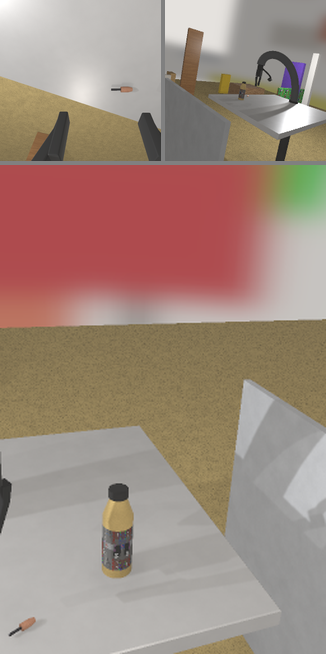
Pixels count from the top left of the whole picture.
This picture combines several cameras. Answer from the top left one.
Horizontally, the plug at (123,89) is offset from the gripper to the right.
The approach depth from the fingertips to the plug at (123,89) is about 10.0 cm.
